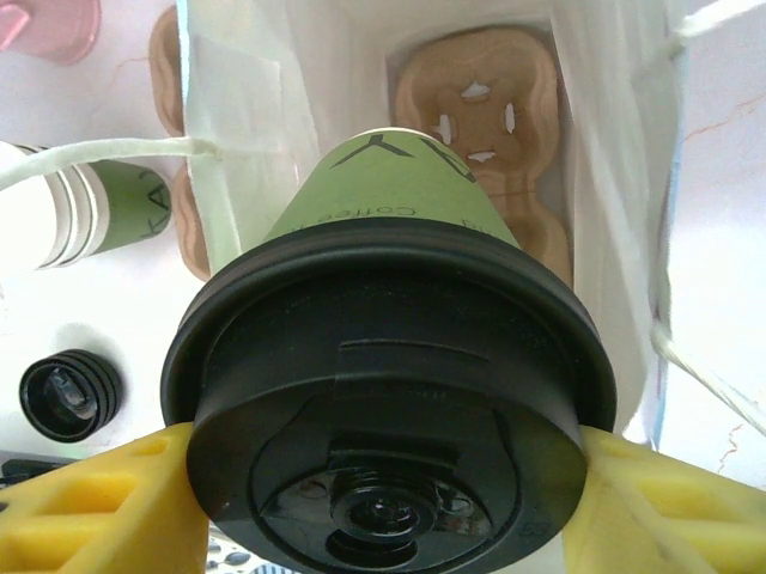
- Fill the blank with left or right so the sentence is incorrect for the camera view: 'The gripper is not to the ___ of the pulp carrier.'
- Left.
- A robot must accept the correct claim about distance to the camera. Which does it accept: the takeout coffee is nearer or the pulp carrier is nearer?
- The takeout coffee is nearer.
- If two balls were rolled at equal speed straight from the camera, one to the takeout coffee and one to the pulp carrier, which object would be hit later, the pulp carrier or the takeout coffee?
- The pulp carrier.
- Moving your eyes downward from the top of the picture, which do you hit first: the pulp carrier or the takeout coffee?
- The pulp carrier.
